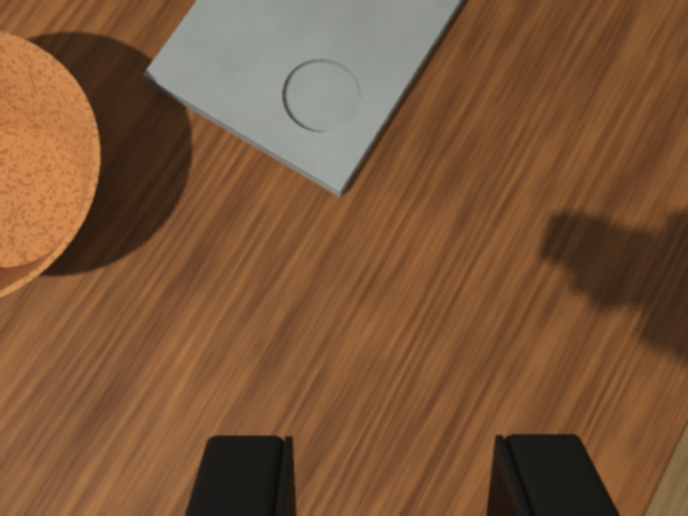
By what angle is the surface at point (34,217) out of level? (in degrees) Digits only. 0
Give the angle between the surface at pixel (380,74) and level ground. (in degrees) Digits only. 0
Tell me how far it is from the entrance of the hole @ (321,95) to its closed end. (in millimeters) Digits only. 4
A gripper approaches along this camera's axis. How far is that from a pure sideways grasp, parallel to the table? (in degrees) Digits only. 80
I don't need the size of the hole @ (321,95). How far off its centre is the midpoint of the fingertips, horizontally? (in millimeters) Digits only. 162
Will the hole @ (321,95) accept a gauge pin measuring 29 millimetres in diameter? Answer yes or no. yes
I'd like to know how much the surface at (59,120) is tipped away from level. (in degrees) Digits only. 64
